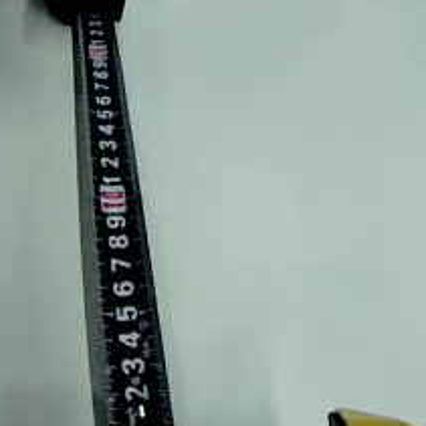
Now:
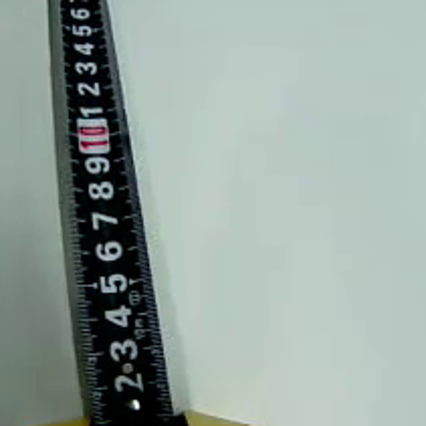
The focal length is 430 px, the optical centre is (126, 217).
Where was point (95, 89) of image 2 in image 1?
[115, 162]
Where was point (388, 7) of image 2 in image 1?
[353, 95]
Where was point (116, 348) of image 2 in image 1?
[127, 364]
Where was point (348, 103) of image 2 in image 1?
[314, 177]
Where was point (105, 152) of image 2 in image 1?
[123, 212]
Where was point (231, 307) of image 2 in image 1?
[215, 336]
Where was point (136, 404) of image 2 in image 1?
[141, 410]
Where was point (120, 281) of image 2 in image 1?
[131, 312]
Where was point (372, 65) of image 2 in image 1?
[336, 145]
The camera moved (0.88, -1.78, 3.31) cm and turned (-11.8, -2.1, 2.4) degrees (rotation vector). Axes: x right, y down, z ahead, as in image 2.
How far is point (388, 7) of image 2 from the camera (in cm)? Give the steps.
Same point in image 1: (353, 95)
Lens distortion: too large to triangulate
Estimated depth ~ 16.9 cm
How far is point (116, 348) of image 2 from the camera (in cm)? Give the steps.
Same point in image 1: (127, 364)
Lens distortion: too large to triangulate
Estimated depth ~ 11.9 cm
